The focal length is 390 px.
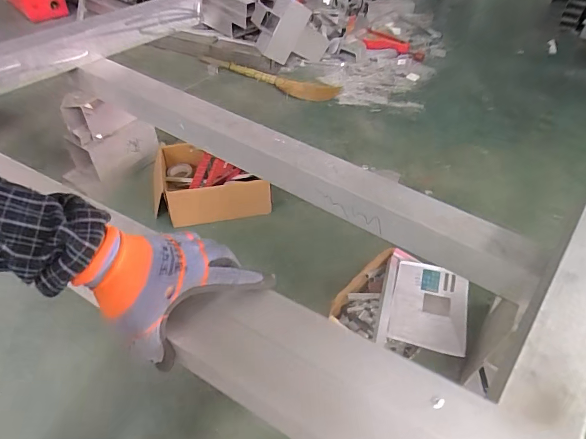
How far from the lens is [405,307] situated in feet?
3.772

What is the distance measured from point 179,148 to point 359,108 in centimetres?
95.7

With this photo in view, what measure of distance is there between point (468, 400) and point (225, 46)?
88.42 inches

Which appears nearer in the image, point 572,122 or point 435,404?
point 435,404

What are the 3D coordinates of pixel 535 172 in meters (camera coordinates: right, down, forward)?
(1.011, -0.195, 1.646)

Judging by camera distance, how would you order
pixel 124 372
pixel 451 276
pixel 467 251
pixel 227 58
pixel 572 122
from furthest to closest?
pixel 227 58, pixel 572 122, pixel 451 276, pixel 124 372, pixel 467 251

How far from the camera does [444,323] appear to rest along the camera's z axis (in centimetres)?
109.5

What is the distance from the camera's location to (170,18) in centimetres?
149.4

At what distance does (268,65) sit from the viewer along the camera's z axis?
219.4cm

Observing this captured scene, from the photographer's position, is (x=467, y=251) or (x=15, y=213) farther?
(x=467, y=251)

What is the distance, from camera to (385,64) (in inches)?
90.34

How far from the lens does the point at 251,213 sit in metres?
1.420

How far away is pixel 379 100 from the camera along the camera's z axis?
2111mm

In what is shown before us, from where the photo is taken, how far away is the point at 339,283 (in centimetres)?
133.4

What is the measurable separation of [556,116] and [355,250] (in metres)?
1.256

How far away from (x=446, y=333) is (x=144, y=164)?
125.5cm

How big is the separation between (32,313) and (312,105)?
5.029 feet

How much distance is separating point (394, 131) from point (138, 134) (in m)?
1.136

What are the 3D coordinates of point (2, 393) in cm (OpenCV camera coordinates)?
(-77.5, 46.4, 105.2)

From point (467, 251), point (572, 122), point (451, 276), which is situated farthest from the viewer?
point (572, 122)

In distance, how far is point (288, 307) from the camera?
41.4 centimetres

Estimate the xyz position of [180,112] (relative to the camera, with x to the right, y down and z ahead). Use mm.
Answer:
(-343, -326, 1202)
